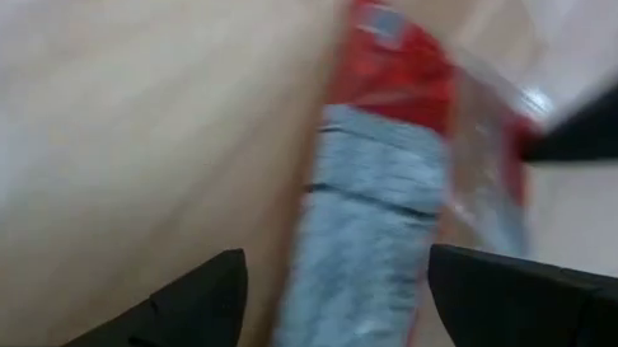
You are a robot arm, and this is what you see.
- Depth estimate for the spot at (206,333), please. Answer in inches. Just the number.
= 3.1
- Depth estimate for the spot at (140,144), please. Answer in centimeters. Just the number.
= 10.4
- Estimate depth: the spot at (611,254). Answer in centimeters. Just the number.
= 21.9
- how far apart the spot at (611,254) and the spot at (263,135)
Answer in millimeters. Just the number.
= 206
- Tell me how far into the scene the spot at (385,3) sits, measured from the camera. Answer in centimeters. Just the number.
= 15.4
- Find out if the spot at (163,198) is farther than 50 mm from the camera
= Yes
